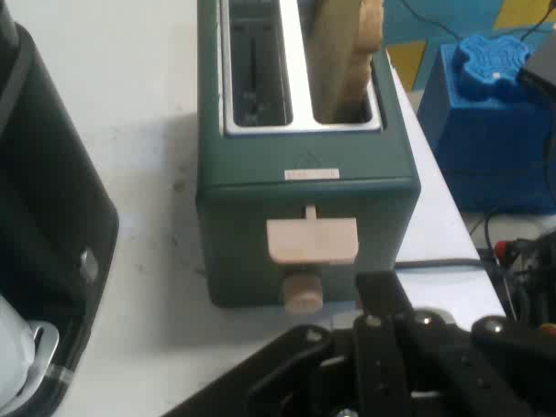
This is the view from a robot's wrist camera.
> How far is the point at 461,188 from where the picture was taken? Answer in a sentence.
Seen from the camera, the point at 461,188 lies at a depth of 113.1 cm.
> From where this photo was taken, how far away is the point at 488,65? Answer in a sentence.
The point at 488,65 appears at a camera distance of 94.8 cm.
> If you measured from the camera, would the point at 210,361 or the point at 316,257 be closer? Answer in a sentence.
In this photo, of the point at 210,361 and the point at 316,257, the one closer to the camera is the point at 316,257.
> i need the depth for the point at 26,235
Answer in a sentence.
The point at 26,235 is at a depth of 32.6 cm.
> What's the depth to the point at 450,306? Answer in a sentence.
Measured from the camera, the point at 450,306 is 43.8 cm away.
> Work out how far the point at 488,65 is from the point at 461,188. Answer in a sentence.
distance from the point at 488,65 to the point at 461,188 is roughly 27.2 cm
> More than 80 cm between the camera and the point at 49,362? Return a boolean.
false
